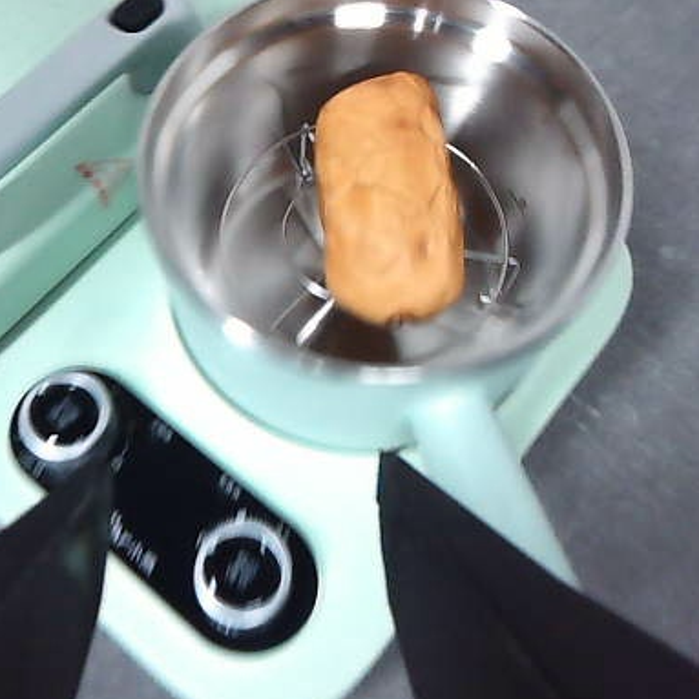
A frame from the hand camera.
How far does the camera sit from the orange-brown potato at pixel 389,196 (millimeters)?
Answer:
approximately 262 millimeters
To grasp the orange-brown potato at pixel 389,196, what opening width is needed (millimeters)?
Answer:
approximately 44 millimeters
